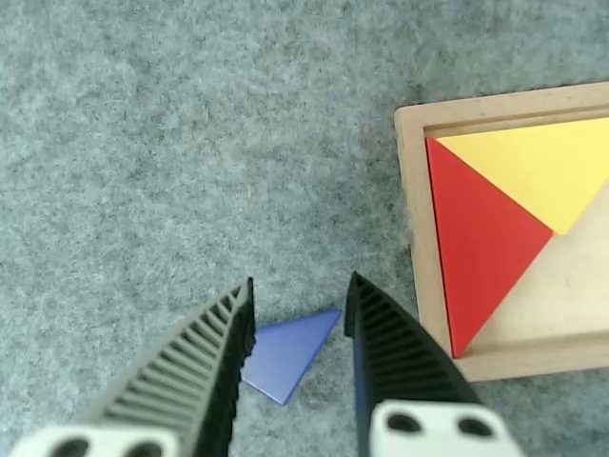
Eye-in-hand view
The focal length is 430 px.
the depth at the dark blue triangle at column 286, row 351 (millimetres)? 176 millimetres
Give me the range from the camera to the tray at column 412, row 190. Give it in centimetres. 18.2 centimetres
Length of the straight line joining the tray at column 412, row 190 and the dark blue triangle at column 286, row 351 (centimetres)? 8.5 centimetres
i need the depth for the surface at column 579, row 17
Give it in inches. 6.8 inches
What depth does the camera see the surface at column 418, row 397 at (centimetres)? 8.2 centimetres
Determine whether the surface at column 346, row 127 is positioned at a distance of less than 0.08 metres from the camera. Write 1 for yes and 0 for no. 0
